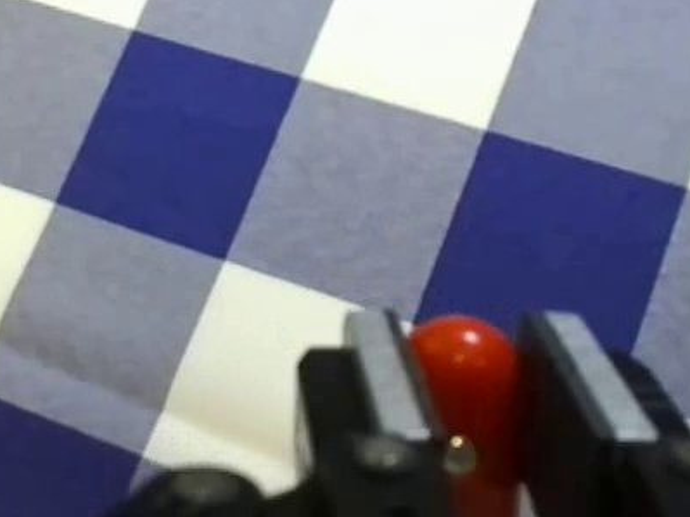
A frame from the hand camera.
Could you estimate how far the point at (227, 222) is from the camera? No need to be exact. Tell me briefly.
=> The point at (227, 222) sits 267 millimeters from the camera.
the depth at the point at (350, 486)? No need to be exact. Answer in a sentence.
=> Seen from the camera, the point at (350, 486) lies at a depth of 123 millimeters.
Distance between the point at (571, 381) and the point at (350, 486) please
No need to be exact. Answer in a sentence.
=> From the point at (571, 381) to the point at (350, 486) it is 37 millimeters.
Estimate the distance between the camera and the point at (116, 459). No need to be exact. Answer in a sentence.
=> In this image, the depth of the point at (116, 459) is roughly 254 millimeters.
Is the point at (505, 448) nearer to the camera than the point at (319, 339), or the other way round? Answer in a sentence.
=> Out of the point at (319, 339) and the point at (505, 448), closest to the camera is the point at (505, 448).
